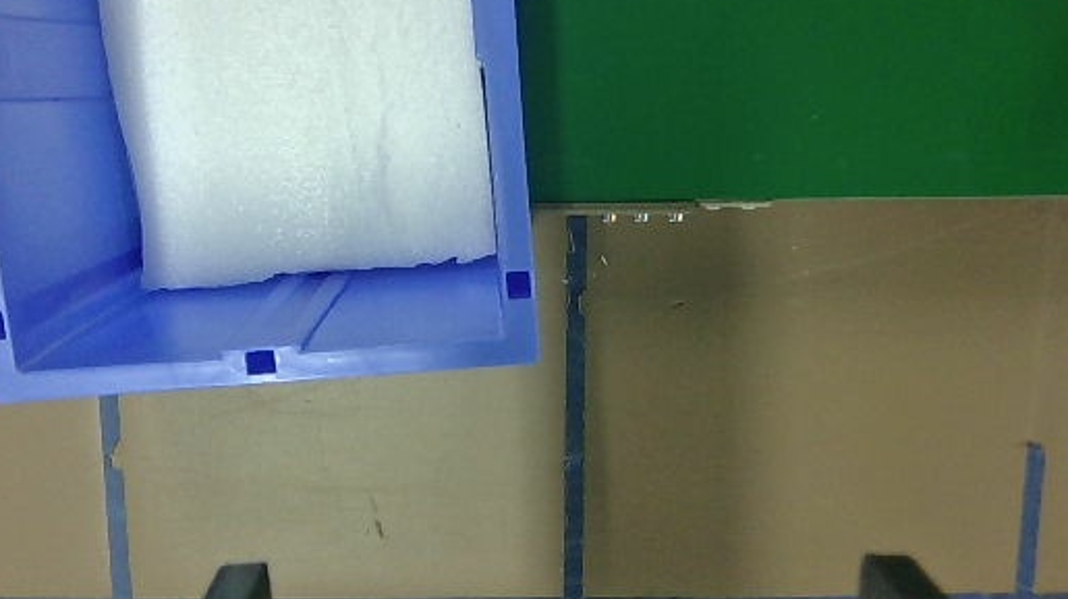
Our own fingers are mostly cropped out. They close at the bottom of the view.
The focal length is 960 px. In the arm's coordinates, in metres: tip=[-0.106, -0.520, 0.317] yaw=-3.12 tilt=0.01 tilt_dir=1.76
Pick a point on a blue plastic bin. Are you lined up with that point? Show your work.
Blue plastic bin: pixel (69, 322)
Going straight down, the gripper lands at: (520, 336)
Gap right in the picture ≈ -0.178 m
Gap up in the picture ≈ -0.001 m
Picture right, in the arm's axes = (cos(yaw), sin(yaw)) = (cos(-3.12), sin(-3.12)) = (-1.000, -0.022)
Picture up, in the arm's axes = (-sin(yaw), cos(yaw)) = (0.022, -1.000)
Move = gap right × picture right + gap up × picture up = -0.178 × (-1.000, -0.022) + (-0.001) × (0.022, -1.000) = (0.178, 0.005) m
Goal = tip + move = (-0.106, -0.520) + (0.178, 0.005) = (0.072, -0.515) m
Length of the move = √(0.178² + 0.005²) = 0.178 m
Lined up (within 0.02 m)? 0.178 ≥ 0.02, so no
